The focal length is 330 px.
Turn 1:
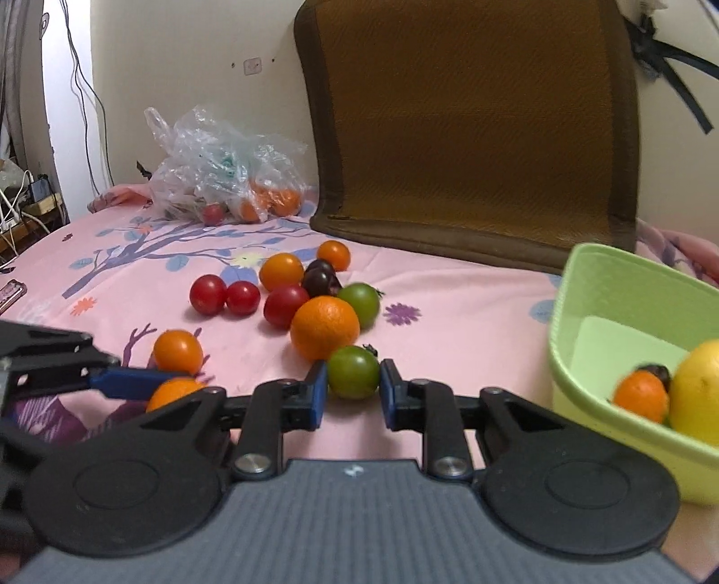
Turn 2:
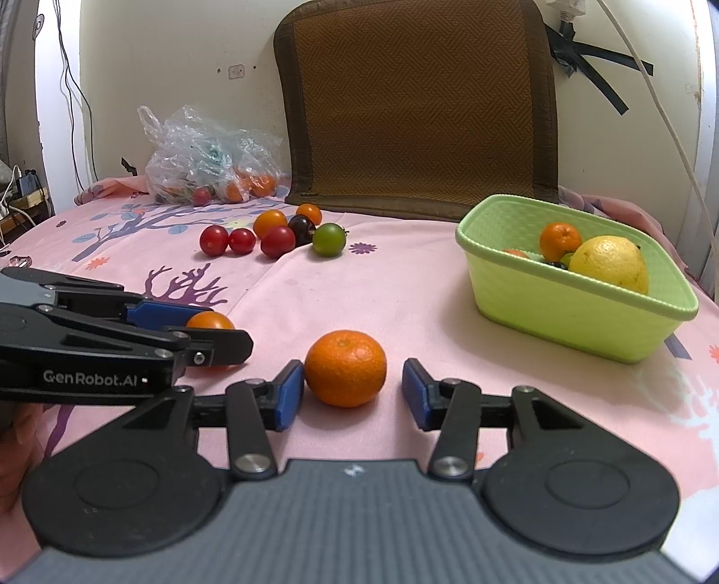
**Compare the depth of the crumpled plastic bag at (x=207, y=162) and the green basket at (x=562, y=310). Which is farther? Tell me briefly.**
The crumpled plastic bag is the more distant one.

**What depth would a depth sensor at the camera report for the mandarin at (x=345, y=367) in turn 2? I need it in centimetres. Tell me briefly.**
Depth: 13.8 cm.

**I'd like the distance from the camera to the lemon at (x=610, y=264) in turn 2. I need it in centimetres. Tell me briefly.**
Depth: 16.0 cm.

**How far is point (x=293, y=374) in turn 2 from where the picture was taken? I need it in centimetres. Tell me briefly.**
Roughly 13.0 cm.

